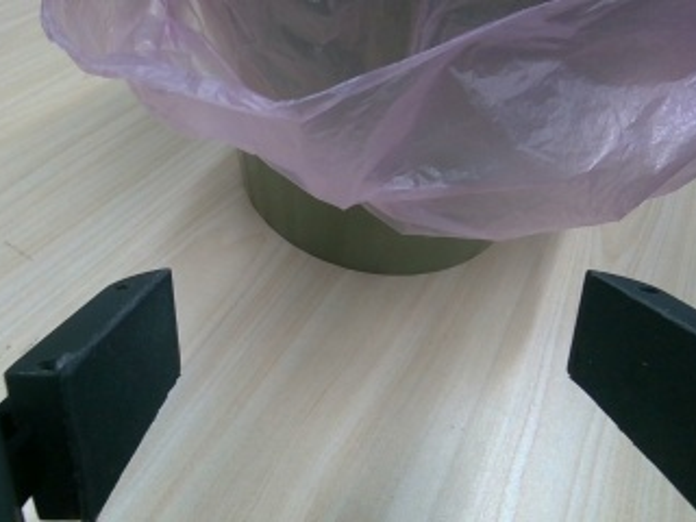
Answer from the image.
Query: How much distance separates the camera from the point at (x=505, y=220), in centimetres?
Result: 14.4 centimetres
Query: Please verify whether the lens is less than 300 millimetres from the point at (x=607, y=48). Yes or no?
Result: yes
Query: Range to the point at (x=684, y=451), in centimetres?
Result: 7.6 centimetres
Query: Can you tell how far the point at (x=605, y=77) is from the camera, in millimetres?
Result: 130 millimetres
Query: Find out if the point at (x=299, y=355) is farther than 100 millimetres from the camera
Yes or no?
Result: yes
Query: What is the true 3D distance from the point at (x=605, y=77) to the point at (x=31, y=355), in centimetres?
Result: 14.6 centimetres
